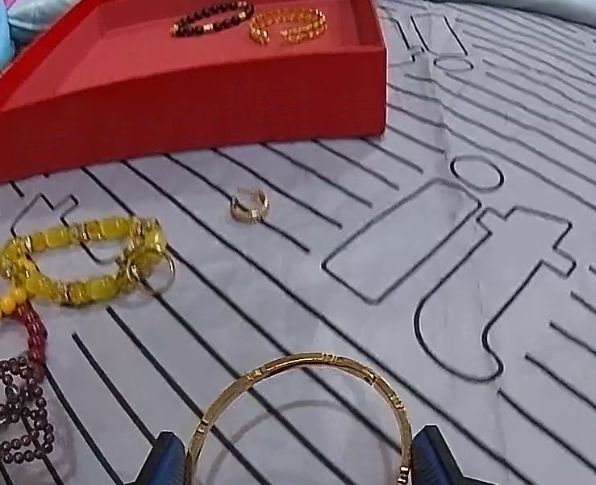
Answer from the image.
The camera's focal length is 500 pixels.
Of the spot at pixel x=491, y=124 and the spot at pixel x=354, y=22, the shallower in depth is the spot at pixel x=491, y=124.
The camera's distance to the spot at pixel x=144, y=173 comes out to 250 mm.
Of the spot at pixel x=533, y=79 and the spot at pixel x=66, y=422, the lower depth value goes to the spot at pixel x=66, y=422.
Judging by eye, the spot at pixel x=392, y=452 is 142 mm from the camera.
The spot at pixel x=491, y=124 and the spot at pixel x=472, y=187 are 58 mm apart.
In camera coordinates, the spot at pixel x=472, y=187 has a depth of 219 mm.
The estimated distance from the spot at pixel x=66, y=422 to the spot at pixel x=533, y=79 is 319 mm.
